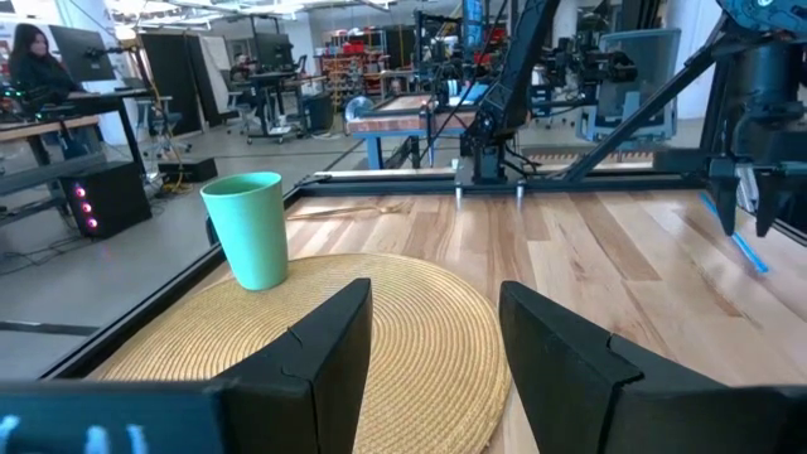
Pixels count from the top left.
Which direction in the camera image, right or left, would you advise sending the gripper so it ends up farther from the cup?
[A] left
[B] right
B

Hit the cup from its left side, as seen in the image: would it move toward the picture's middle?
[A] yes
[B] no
A

